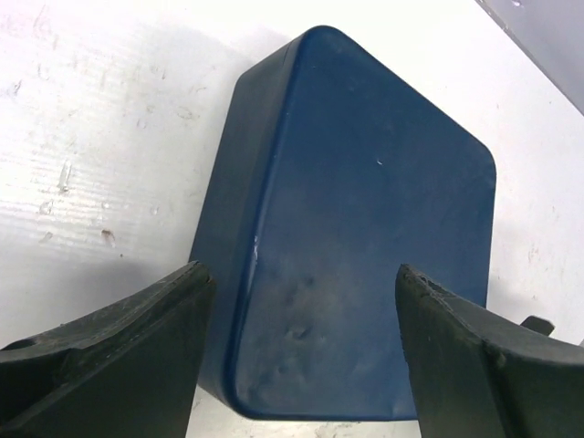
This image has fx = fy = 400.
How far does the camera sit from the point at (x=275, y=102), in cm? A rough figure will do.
I'd estimate 18 cm.

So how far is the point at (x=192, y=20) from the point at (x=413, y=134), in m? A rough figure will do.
Just about 0.14 m.

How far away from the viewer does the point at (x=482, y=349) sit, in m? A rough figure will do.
I'd estimate 0.07 m.

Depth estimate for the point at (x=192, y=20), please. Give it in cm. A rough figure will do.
Roughly 22 cm from the viewpoint.

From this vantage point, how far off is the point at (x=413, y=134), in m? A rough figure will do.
The depth is 0.22 m.

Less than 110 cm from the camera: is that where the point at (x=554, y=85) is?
yes

